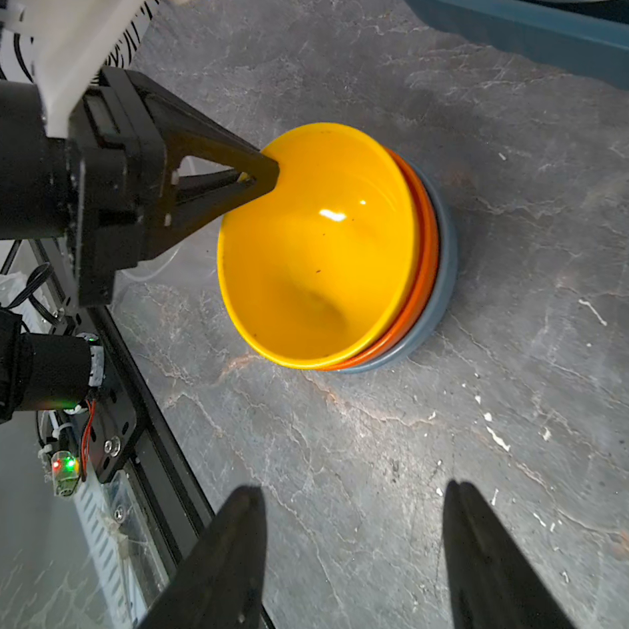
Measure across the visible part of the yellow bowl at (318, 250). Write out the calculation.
Actual span ≈ 11.1 cm
Opposite edges: (259, 352), (381, 146)
Span in the image = √((381 - 259)² + (352 - 146)²) = 239 px
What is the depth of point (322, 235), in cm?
26.5
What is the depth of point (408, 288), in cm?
20.0
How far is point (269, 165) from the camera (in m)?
0.233
